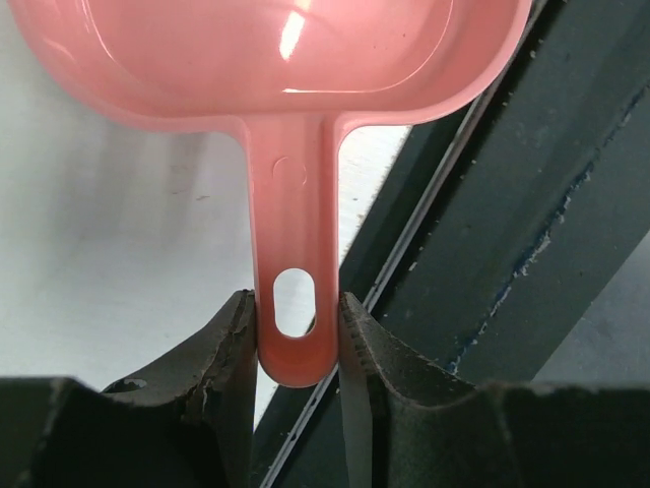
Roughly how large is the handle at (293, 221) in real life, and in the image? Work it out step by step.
Physical size ≈ 8.1 cm
Edge pixels: (293, 115), (293, 386)
Size in the image = 386 − 115 = 271 px
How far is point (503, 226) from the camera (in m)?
0.221
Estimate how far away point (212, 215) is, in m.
0.179
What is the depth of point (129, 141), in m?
0.159
